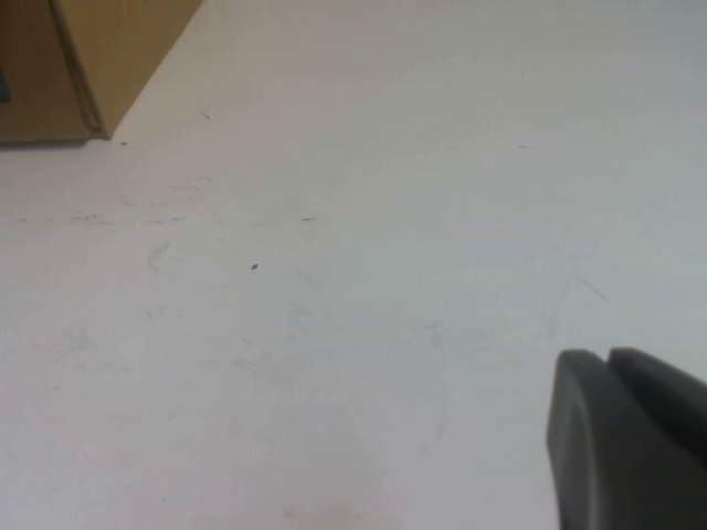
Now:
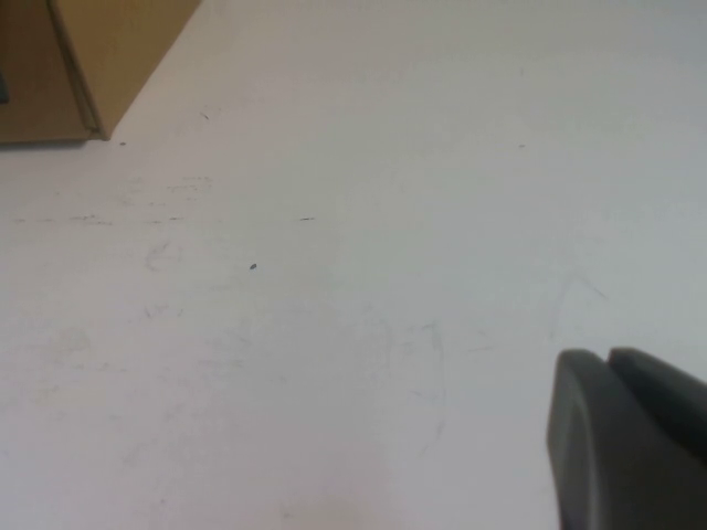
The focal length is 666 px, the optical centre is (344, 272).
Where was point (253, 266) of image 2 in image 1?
[254, 266]
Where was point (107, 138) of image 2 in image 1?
[109, 138]
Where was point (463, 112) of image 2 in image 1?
[464, 112]
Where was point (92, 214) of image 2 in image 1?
[93, 214]
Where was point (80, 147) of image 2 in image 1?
[81, 147]
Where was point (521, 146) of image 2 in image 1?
[522, 146]
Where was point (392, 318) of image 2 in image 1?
[393, 318]
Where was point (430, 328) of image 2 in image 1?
[430, 328]
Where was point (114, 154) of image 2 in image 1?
[115, 153]
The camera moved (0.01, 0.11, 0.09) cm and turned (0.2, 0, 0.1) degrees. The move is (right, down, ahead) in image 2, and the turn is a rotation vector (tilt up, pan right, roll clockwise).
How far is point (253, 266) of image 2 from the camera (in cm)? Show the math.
Same point in image 1: (254, 266)
Lens distortion: small
Without the rotation = (254, 266) rotated by (-0.2, 0, -0.1) degrees = (254, 268)
Shift in y = 268 − 266 = 2 px, too small to triangulate
Depth by eye ≈ 34.4 cm
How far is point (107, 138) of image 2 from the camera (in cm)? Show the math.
Same point in image 1: (109, 138)
Lens distortion: small
Without the rotation = (109, 138) rotated by (-0.2, 0, -0.1) degrees = (109, 141)
Shift in y = 141 − 138 = 3 px, too small to triangulate
Depth by eye ≈ 46.0 cm
